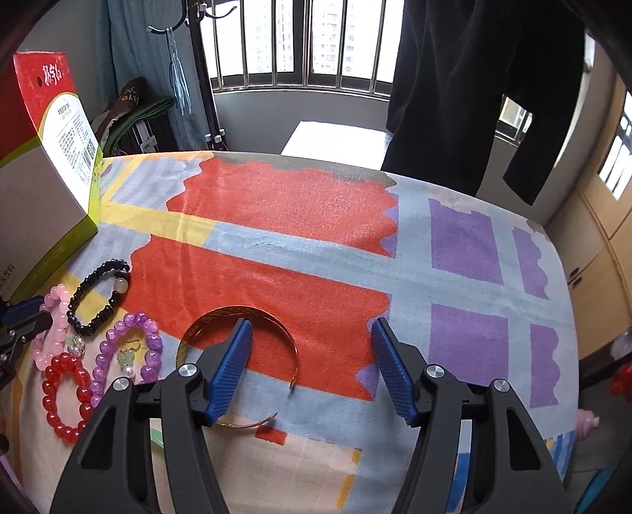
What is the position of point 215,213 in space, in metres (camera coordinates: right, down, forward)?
(-0.071, -0.039, 0.171)

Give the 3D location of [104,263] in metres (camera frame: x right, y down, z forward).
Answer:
(-0.160, -0.002, 0.139)

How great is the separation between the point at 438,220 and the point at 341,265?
0.088 m

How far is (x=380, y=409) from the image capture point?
0.334 feet

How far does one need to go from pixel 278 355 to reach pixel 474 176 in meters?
0.461

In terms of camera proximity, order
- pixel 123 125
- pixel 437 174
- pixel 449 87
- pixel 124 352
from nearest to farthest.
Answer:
pixel 124 352 → pixel 449 87 → pixel 437 174 → pixel 123 125

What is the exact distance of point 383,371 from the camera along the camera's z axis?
95mm

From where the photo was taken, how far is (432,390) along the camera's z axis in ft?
0.215

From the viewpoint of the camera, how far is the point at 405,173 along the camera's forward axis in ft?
1.597

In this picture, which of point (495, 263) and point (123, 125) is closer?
point (495, 263)

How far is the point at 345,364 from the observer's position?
0.377 ft

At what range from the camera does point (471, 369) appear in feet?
0.355

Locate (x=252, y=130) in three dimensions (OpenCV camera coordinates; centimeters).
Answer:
(-24.8, -57.8, 91.1)

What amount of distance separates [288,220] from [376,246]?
0.062 meters

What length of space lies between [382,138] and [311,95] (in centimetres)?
32.3

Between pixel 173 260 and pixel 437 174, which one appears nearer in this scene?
pixel 173 260

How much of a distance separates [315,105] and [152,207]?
32.11 inches

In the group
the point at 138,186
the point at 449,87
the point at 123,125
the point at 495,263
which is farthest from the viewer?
the point at 123,125

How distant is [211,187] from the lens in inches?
7.37

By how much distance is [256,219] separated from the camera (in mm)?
166

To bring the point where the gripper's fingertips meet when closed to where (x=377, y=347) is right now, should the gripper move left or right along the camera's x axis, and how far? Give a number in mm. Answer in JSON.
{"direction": "right", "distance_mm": 31}

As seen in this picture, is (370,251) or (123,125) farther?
(123,125)

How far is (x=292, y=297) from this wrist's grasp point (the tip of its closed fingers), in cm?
2.3

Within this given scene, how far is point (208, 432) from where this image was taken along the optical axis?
9.4cm

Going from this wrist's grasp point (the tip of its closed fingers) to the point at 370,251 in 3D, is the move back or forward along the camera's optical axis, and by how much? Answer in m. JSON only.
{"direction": "forward", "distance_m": 0.022}

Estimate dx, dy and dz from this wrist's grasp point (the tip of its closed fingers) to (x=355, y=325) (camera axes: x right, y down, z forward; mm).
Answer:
(23, -4, -3)
